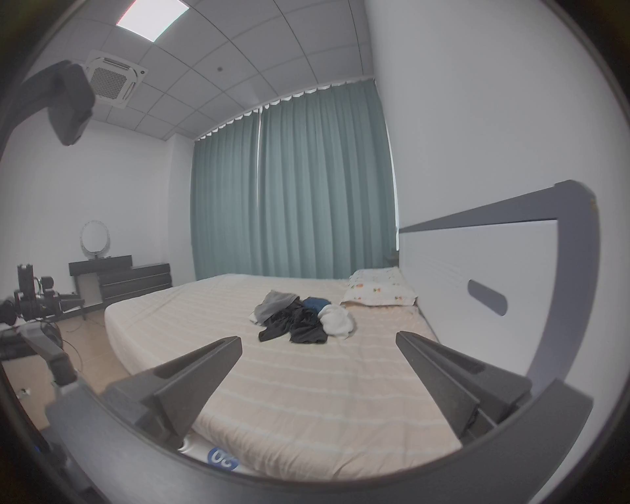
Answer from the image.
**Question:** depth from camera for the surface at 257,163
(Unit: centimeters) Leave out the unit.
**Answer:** 215.0

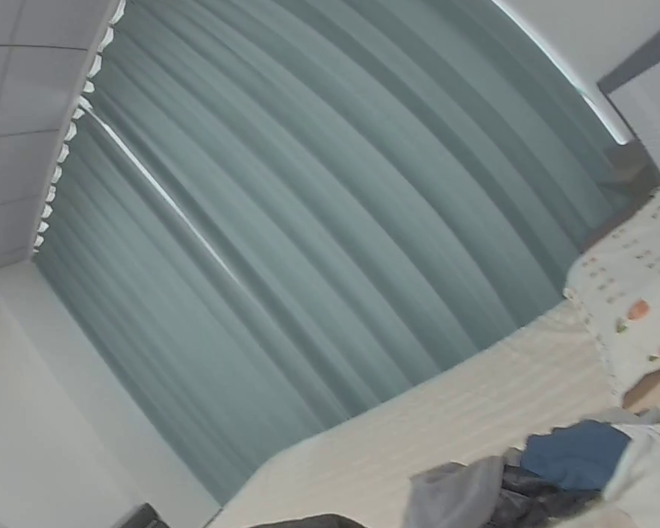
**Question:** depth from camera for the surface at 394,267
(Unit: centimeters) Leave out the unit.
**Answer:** 174.2

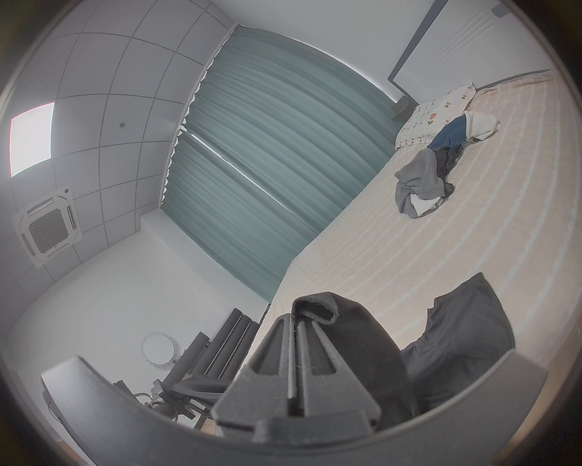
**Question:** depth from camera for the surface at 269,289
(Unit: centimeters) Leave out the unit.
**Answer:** 256.7

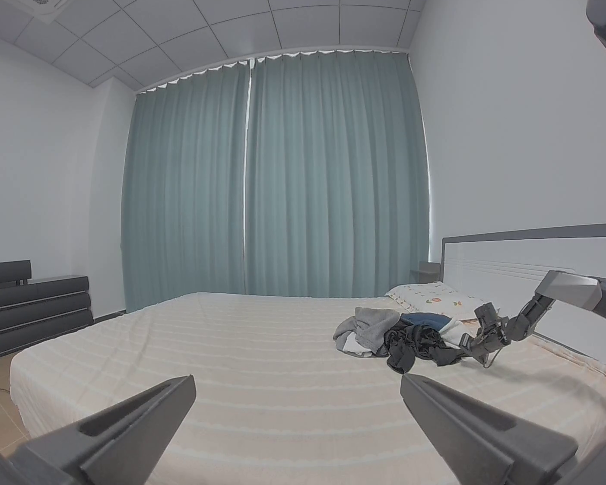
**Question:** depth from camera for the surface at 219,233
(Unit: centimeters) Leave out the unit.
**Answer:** 208.8

